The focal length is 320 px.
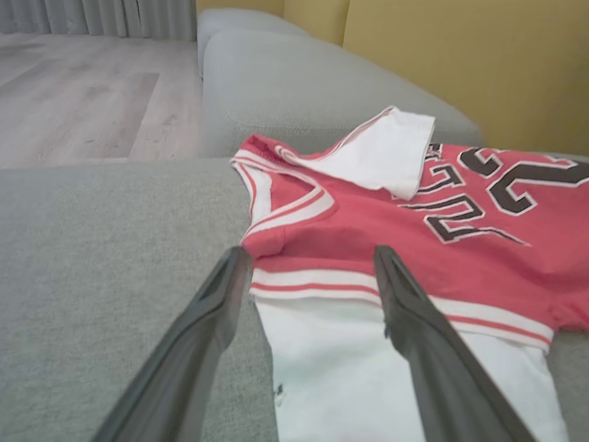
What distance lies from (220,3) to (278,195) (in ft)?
9.122

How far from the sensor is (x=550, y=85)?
57.8 centimetres

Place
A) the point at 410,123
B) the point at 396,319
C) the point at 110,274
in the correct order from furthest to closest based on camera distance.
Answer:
the point at 410,123
the point at 110,274
the point at 396,319

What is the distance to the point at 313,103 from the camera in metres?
0.593

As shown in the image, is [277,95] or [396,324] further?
[277,95]

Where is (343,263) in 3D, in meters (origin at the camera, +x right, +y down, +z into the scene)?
(0.028, 0.024, 0.179)

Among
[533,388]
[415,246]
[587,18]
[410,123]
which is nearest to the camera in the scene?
[533,388]

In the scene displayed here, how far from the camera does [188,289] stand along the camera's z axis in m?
0.177

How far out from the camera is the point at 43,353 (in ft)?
0.466

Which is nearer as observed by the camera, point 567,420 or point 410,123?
point 567,420

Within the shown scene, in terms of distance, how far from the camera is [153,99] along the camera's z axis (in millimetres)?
1604

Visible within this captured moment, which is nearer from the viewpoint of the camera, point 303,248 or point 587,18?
point 303,248

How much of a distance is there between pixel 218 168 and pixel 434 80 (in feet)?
2.594

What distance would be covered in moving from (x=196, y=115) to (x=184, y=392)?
1573mm

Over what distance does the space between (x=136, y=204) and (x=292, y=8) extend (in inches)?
92.59

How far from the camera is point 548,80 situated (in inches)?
22.73

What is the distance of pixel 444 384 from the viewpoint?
6.0 centimetres

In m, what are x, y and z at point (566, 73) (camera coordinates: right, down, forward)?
(0.498, -0.272, 0.554)

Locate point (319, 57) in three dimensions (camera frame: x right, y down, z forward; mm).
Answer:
(76, -483, 951)

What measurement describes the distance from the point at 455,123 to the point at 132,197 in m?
0.637

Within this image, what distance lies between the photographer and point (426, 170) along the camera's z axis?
27.6cm

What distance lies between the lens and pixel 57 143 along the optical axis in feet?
3.749

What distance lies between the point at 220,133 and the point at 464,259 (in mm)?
479
